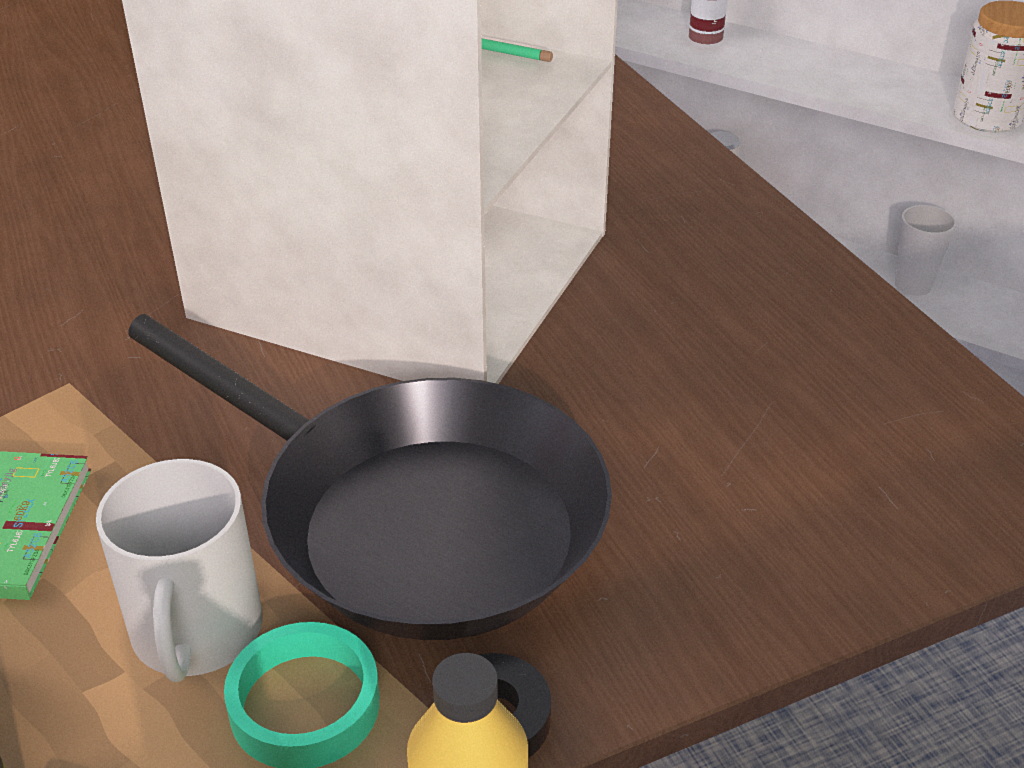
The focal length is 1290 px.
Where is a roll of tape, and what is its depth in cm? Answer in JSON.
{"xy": [316, 741], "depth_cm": 75.3}
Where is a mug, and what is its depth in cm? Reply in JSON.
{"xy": [186, 582], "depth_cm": 76.7}
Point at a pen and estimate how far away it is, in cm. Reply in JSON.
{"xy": [516, 50], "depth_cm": 109.7}
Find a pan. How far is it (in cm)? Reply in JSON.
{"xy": [420, 496], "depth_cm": 93.8}
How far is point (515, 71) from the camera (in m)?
1.081
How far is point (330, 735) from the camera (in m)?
0.757
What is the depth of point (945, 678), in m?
1.709
